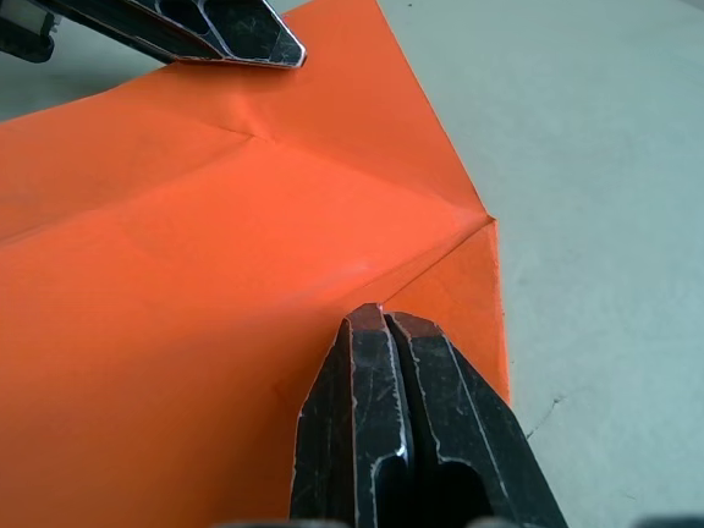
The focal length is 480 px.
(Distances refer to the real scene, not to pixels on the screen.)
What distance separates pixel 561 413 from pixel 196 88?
0.132 metres

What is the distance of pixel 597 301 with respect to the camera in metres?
0.122

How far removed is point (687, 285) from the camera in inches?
4.98

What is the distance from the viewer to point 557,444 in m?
0.098

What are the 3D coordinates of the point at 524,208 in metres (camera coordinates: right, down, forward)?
(0.051, -0.016, 0.139)

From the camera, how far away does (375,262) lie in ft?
0.375

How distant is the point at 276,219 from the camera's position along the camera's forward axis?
12.0 centimetres

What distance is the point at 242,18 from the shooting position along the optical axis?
12.6 centimetres

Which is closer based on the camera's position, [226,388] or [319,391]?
[319,391]

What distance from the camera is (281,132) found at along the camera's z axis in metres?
0.137

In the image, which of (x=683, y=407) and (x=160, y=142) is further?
(x=160, y=142)

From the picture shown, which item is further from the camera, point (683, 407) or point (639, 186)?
point (639, 186)

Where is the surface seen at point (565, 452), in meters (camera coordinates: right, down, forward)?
(0.044, 0.039, 0.097)

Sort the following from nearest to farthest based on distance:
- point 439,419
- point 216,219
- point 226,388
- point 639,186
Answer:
1. point 439,419
2. point 226,388
3. point 216,219
4. point 639,186

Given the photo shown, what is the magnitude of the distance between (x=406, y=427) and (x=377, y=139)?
95 mm

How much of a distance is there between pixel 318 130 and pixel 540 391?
9.0 cm

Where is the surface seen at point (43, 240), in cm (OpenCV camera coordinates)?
(-7.2, -0.6, 11.1)

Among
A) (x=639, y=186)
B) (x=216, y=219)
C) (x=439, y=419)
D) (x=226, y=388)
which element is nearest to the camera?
(x=439, y=419)

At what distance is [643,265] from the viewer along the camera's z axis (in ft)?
0.426

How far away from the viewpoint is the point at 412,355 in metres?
0.073

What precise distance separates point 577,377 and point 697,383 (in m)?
0.029
